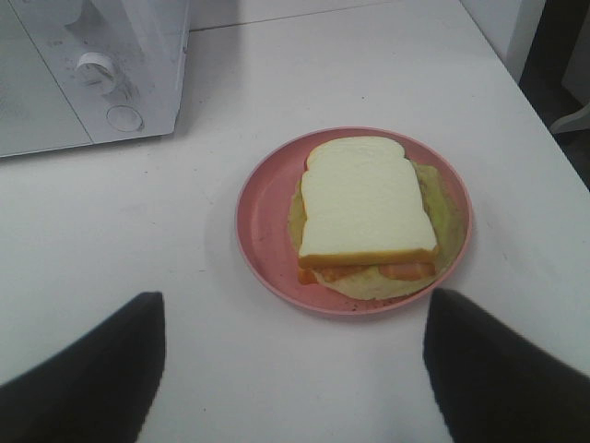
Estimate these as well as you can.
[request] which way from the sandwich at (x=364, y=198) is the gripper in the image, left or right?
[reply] left
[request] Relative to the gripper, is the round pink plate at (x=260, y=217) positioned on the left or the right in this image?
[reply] left
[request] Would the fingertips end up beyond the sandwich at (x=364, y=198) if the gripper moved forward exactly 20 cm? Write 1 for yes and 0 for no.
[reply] 0
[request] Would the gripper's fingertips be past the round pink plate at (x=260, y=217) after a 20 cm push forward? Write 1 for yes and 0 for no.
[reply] 0
